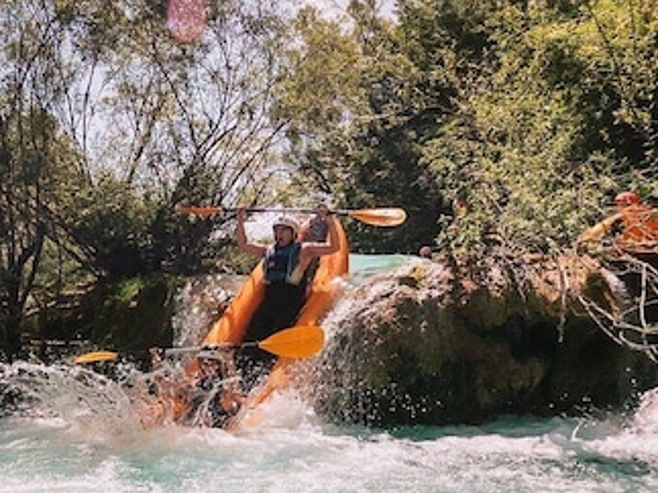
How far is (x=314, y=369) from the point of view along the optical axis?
7493 mm

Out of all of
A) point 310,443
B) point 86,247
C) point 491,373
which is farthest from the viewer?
point 86,247

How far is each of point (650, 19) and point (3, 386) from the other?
8.10 meters

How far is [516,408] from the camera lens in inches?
297

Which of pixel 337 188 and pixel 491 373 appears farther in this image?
pixel 337 188

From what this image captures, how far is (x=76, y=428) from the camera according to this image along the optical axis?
6784mm

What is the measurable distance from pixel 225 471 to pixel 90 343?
4707mm

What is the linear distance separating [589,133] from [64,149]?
631 cm

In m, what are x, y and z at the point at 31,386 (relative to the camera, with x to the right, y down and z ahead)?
(-3.15, 1.47, 7.97)

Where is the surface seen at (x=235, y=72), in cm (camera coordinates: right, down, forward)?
(-126, -220, 1053)

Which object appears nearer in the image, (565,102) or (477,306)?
(477,306)

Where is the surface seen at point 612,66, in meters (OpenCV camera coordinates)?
(3.01, -1.92, 9.81)

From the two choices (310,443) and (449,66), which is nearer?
(310,443)

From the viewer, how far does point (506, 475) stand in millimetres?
5444

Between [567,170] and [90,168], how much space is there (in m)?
5.46

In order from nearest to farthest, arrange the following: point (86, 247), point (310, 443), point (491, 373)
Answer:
point (310, 443), point (491, 373), point (86, 247)

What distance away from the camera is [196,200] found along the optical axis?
10653 millimetres

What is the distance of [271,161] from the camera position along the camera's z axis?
1098 centimetres

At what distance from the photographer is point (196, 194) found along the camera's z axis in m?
10.6

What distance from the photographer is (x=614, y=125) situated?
10677 millimetres

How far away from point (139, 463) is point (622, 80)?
274 inches

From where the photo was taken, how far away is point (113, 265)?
10.4 m

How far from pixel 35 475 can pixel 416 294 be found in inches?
152
